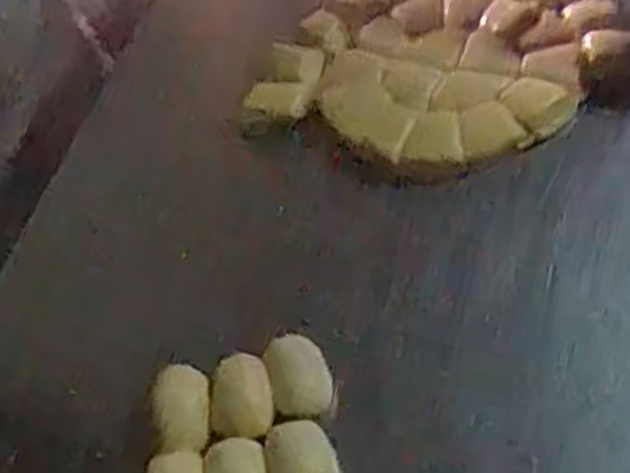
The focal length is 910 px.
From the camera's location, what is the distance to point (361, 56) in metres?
0.615

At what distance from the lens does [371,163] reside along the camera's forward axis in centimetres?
58.8

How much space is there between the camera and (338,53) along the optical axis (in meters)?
0.619

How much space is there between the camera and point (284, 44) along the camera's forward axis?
25.14 inches

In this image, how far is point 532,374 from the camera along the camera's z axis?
0.521m

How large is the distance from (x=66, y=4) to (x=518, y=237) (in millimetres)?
889

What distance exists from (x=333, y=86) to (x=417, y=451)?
0.248 metres

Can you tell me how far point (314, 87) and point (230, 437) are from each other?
0.244 meters

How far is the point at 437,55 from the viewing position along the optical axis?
0.605 metres

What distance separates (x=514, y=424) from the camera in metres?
0.509

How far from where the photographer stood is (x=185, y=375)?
0.518 meters

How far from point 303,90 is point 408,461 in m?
0.253

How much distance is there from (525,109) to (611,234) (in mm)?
102

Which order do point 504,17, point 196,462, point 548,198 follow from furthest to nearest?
point 504,17 > point 548,198 > point 196,462

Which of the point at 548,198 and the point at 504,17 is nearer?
the point at 548,198

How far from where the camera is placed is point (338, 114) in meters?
0.601

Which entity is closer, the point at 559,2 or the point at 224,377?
the point at 224,377

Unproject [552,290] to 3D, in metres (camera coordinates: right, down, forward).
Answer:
(0.144, 0.033, 0.540)

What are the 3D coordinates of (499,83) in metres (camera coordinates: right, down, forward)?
(0.122, -0.101, 0.586)

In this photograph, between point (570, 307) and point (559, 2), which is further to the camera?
point (559, 2)

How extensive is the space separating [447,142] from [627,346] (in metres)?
0.174

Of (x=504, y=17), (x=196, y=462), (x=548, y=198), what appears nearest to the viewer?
(x=196, y=462)

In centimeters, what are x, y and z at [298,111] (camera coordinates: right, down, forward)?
(-1.0, -8.4, 60.7)
